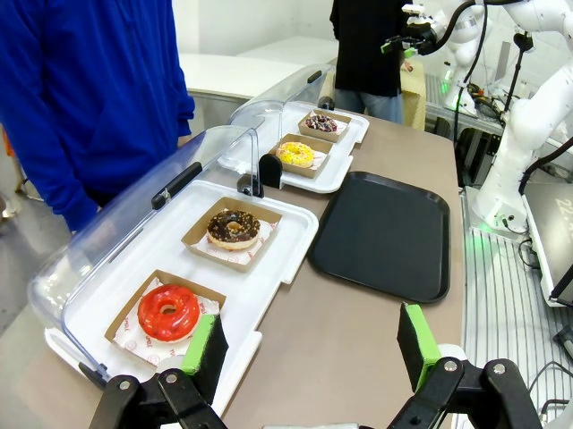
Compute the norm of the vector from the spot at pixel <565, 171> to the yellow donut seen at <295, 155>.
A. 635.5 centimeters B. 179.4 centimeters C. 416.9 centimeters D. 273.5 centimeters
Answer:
B. 179.4 centimeters
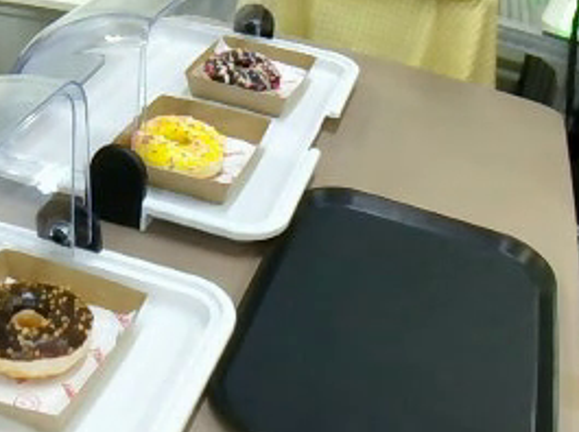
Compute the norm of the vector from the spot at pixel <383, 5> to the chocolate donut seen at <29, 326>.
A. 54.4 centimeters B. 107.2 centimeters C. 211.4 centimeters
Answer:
B. 107.2 centimeters
